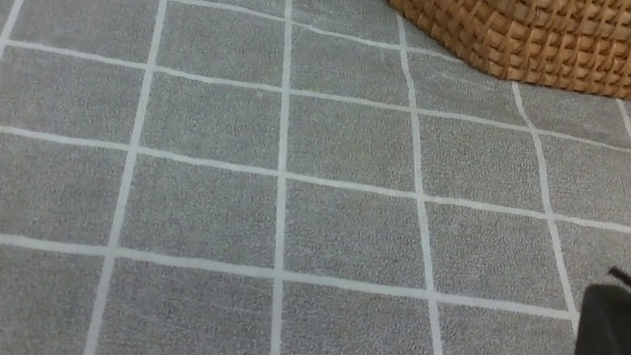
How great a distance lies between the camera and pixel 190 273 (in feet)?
0.74

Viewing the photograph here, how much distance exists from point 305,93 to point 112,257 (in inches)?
3.88

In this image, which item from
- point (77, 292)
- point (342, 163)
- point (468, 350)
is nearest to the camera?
point (77, 292)

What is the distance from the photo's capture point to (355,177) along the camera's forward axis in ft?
0.88

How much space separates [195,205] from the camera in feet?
0.79

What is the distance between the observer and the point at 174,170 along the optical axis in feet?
0.81

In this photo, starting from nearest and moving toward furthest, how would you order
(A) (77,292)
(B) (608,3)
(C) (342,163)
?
(A) (77,292), (C) (342,163), (B) (608,3)

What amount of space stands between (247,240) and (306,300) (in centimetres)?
2.5

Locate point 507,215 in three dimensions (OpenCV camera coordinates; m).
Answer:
(0.065, 0.013, 0.275)

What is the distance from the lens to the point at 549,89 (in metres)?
0.33

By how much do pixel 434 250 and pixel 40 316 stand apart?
0.386ft

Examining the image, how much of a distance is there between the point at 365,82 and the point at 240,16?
0.179ft

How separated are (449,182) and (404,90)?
0.150 ft

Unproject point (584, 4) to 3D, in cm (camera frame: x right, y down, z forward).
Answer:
(10.0, -6.4, 29.7)

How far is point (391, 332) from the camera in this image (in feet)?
0.76

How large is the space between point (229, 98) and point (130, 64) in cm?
3.5

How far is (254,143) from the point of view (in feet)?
0.87

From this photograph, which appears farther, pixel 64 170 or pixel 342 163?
pixel 342 163

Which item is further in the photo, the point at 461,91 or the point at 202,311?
the point at 461,91

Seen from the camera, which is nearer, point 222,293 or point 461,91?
point 222,293

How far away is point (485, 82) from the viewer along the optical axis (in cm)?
32.1

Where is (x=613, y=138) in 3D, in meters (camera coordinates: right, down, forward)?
(0.118, -0.015, 0.319)

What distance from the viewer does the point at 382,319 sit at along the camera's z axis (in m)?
0.23
